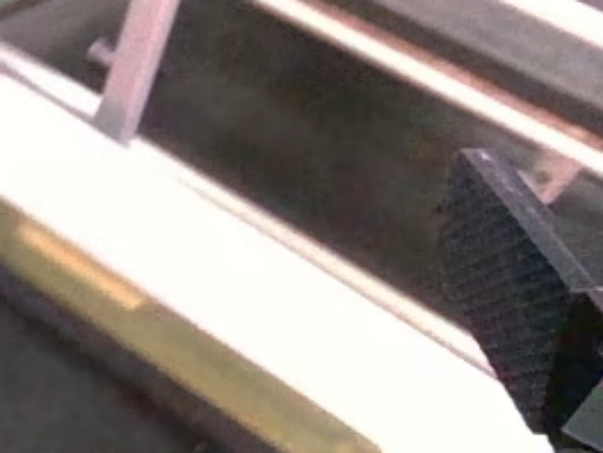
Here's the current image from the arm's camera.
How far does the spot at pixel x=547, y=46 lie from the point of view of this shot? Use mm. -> 1051
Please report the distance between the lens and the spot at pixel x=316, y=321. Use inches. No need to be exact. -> 25
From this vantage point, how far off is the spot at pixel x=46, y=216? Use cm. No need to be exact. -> 57
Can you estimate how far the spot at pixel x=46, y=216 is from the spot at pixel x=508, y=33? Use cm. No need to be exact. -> 62
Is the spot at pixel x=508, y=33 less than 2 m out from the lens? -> Yes
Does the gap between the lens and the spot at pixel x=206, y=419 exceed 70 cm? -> No
